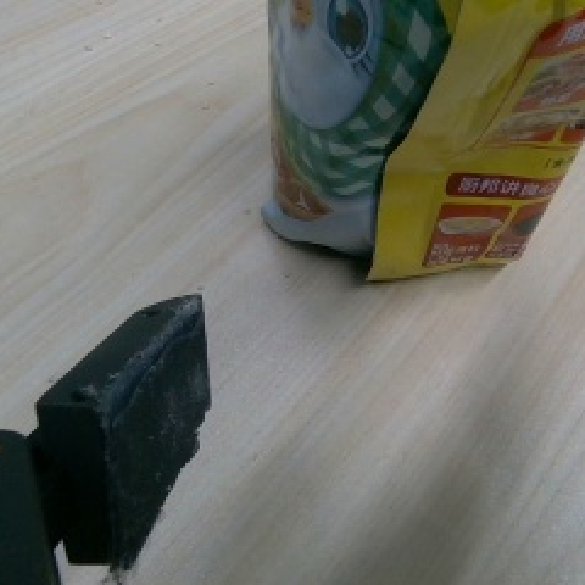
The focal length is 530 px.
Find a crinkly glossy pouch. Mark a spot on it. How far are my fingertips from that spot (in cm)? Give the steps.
Where the fingertips would meet: at (408, 328), depth: about 11.4 cm
Crinkly glossy pouch: at (437, 93), depth: about 8.5 cm
Forward = object depth - fingertip depth = 8.5 - 11.4 = -2.9 cm
Right of the fingertips: about 0.2 cm
Down from the fingertips: about -3.9 cm
Distance = sqrt(forward^2 + right^2 + down^2) = sqrt((-2.9)^2 + 0.2^2 + (-3.9)^2) = 4.9 cm
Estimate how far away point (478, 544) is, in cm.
12.2
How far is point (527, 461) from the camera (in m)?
0.13
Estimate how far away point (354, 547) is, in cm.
12.0
